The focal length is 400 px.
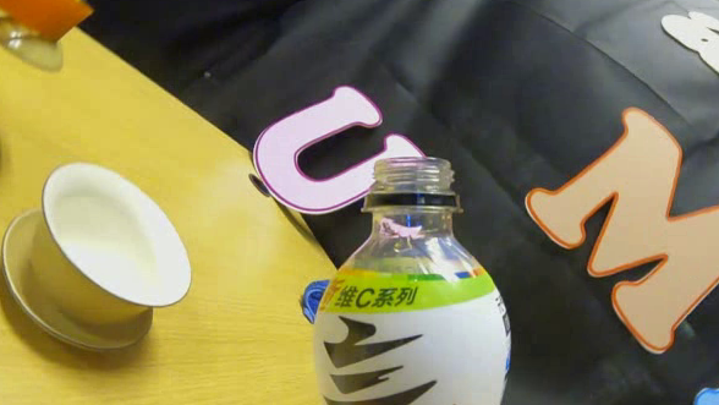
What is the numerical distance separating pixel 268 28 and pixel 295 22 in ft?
0.226

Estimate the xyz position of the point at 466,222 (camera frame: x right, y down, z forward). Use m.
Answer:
(0.162, 0.032, 0.571)

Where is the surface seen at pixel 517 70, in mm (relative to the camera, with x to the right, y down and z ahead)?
(278, -287, 638)

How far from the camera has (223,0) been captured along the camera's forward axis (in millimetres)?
781

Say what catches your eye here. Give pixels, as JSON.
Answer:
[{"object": "open teacup", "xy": [100, 248]}, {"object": "water bottle", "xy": [410, 381]}]

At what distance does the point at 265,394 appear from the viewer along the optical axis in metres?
0.246

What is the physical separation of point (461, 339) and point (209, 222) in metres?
0.410

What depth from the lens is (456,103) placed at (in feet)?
2.185

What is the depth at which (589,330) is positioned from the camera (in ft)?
1.382

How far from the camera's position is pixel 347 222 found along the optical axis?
65.2 centimetres

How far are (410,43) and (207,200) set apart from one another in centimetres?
51.0

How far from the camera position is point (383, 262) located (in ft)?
0.312

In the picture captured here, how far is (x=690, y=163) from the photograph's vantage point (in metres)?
0.441

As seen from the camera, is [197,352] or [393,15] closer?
[197,352]

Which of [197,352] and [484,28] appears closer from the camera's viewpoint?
[197,352]

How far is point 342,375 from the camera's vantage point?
0.090 metres

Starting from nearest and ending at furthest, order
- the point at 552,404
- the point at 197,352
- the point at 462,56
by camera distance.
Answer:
the point at 197,352
the point at 552,404
the point at 462,56

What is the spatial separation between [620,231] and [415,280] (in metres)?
0.498
